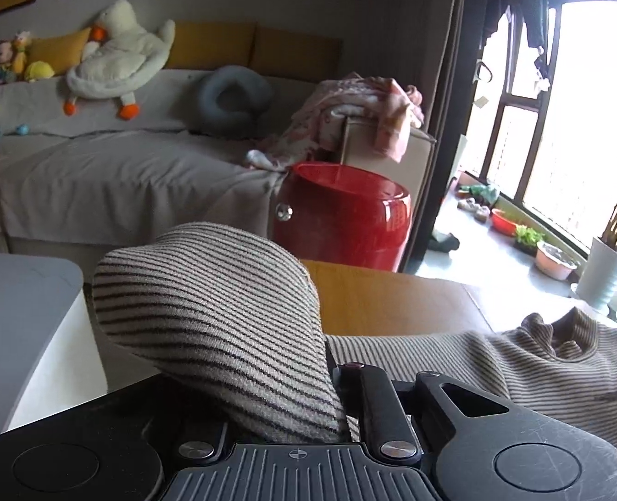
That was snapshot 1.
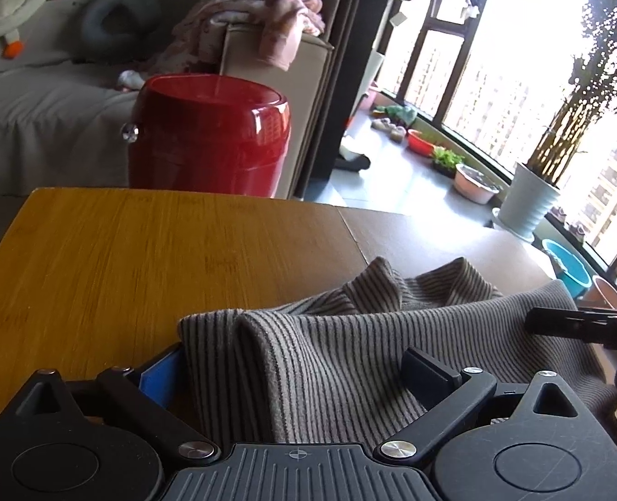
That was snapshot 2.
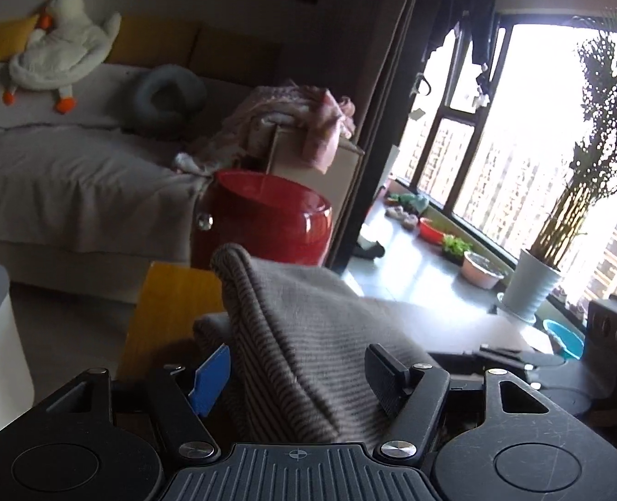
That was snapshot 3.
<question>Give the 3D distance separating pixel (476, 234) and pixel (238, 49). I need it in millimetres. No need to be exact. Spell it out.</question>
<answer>two thousand three hundred eight millimetres</answer>
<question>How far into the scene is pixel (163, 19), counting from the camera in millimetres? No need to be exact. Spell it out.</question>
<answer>one thousand one hundred eighty-eight millimetres</answer>
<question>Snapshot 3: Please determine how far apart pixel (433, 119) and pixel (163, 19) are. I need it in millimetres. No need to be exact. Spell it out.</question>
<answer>three thousand one hundred five millimetres</answer>
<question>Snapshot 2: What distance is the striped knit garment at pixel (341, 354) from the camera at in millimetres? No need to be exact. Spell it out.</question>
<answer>one hundred thirty-eight millimetres</answer>
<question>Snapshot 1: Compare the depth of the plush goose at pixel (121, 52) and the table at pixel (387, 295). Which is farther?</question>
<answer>the plush goose</answer>
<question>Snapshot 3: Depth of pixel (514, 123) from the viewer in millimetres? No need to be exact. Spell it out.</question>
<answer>two thousand four hundred fourteen millimetres</answer>
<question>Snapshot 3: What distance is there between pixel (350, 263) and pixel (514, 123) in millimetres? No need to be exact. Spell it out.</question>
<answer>two thousand nine millimetres</answer>
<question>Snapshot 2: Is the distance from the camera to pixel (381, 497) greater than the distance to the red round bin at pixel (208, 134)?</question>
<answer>no</answer>
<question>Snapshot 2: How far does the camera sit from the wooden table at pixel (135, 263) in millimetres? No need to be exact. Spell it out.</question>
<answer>one hundred ninety-five millimetres</answer>
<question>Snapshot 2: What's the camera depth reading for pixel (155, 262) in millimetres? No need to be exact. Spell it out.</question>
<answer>two hundred one millimetres</answer>
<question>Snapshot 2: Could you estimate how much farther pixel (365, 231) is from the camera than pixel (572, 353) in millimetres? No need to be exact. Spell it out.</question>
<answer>one hundred fourteen millimetres</answer>
